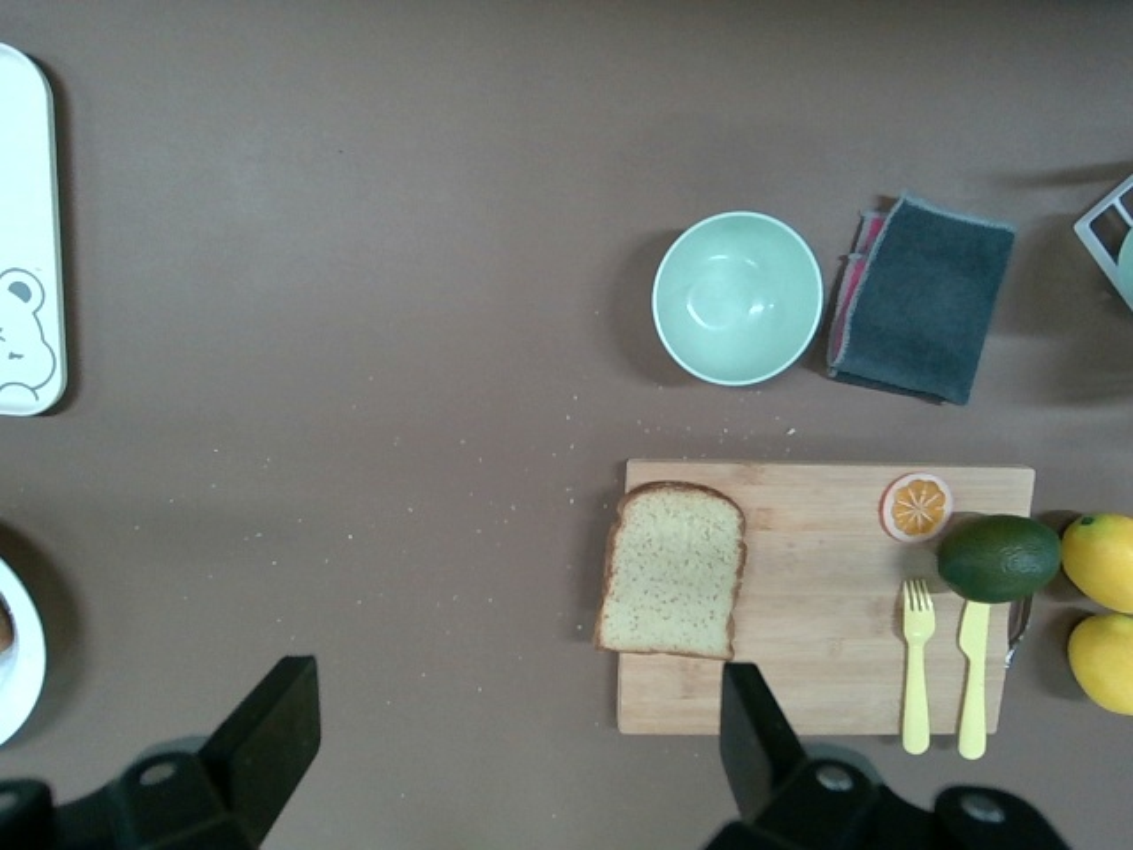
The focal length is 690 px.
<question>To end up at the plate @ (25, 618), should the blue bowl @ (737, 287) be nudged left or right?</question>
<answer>Left.</answer>
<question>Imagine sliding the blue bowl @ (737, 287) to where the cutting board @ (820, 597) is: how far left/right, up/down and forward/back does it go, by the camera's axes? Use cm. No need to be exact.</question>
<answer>8cm right, 24cm down and 5cm forward.</answer>
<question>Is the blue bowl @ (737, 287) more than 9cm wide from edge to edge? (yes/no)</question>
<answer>Yes.</answer>
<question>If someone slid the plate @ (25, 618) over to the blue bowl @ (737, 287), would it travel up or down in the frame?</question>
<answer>Up.</answer>
